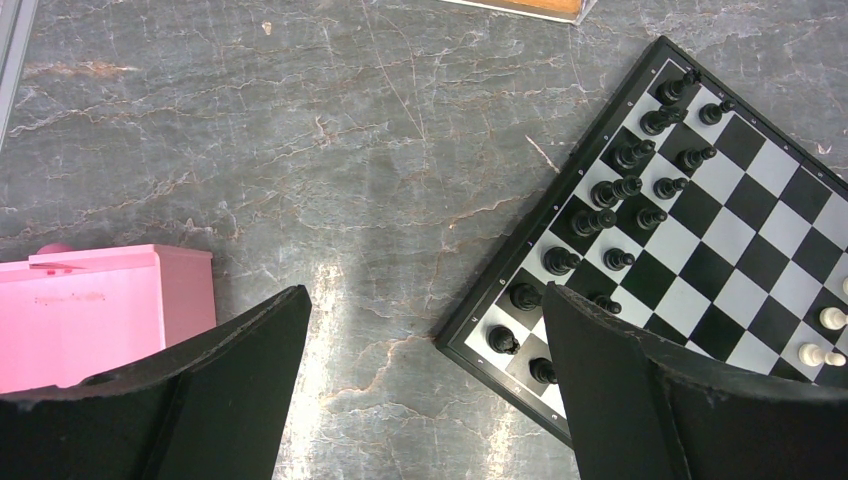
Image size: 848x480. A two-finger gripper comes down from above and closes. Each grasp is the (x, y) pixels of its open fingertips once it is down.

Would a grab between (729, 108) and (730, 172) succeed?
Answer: No

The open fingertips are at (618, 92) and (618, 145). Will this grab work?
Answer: No

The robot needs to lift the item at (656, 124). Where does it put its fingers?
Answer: [[665, 94], [667, 147]]

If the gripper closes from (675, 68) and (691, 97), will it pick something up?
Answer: Yes

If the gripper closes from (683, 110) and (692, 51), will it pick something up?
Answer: No

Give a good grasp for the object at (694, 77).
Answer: [[672, 63], [694, 103]]

